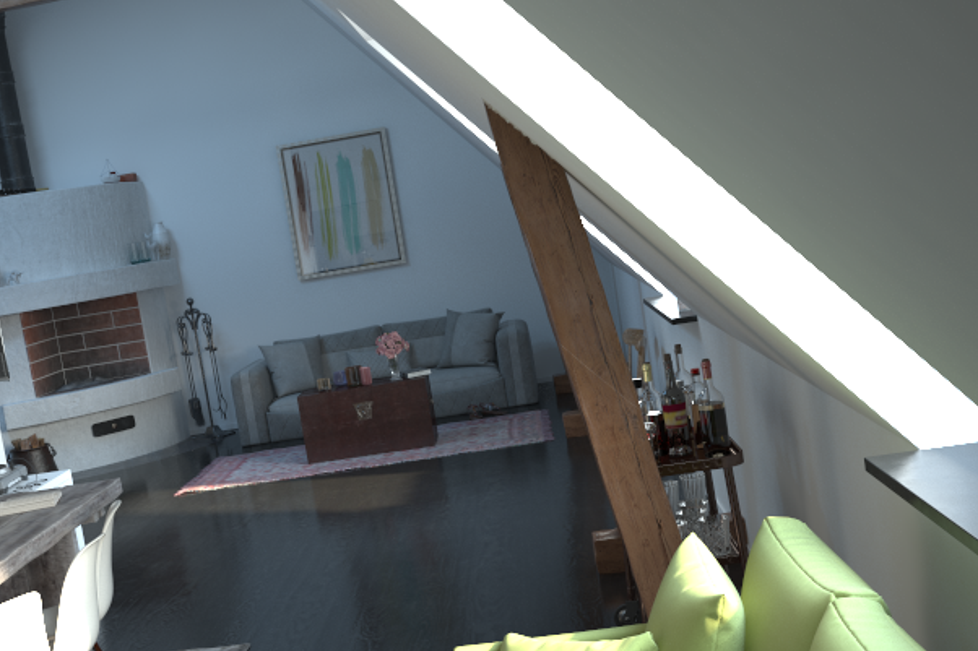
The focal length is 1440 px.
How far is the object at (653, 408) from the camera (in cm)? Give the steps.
Edges: (642, 360), (661, 458)
True size ≈ 32.2 cm
Size in pixels = √((661 − 642)² + (458 − 360)²) = 100 px
Depth = focal length × true size / size in pixels = 1440 × 32.2 / 100 = 463.7 cm
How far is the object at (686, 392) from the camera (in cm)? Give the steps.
Edges: (674, 345), (692, 431)
True size ≈ 29.9 cm
Size in pixels = √((692 − 674)² + (431 − 345)²) = 88 px
Depth = focal length × true size / size in pixels = 1440 × 29.9 / 88 = 489.3 cm
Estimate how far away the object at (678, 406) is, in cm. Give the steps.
Edges: (664, 353), (682, 458)
True size ≈ 33.8 cm
Size in pixels = √((682 − 664)² + (458 − 353)²) = 107 px
Depth = focal length × true size / size in pixels = 1440 × 33.8 / 107 = 454.9 cm
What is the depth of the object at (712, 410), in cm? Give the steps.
Edges: (702, 359), (725, 452)
True size ≈ 29.6 cm
Size in pixels = √((725 − 702)² + (452 − 359)²) = 96 px
Depth = focal length × true size / size in pixels = 1440 × 29.6 / 96 = 444.0 cm
